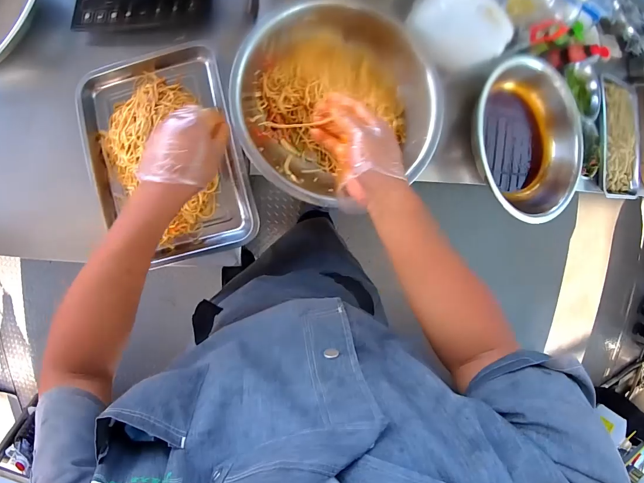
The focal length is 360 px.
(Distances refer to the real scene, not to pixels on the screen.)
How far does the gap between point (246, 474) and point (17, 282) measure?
1.714m

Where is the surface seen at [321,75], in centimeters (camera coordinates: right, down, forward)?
(0.2, -28.7, 57.9)

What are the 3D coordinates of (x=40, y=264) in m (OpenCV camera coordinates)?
(-1.236, 0.139, 1.237)

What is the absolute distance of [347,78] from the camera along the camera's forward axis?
59.2 cm

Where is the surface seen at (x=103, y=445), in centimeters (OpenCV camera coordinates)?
(-16.9, 16.9, 21.4)

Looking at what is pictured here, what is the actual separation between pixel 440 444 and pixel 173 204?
34.5 centimetres

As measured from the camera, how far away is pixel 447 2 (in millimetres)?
482

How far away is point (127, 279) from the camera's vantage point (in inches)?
12.97

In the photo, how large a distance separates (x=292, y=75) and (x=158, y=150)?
30.9cm

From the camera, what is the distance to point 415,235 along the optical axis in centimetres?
39.7

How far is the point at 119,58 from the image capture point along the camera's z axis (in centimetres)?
56.1

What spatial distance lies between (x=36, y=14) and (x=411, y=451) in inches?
38.42

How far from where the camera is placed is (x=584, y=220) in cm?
193.7

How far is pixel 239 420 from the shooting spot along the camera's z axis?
25.8 cm

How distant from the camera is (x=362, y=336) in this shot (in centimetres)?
36.3

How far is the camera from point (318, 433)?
22.2cm
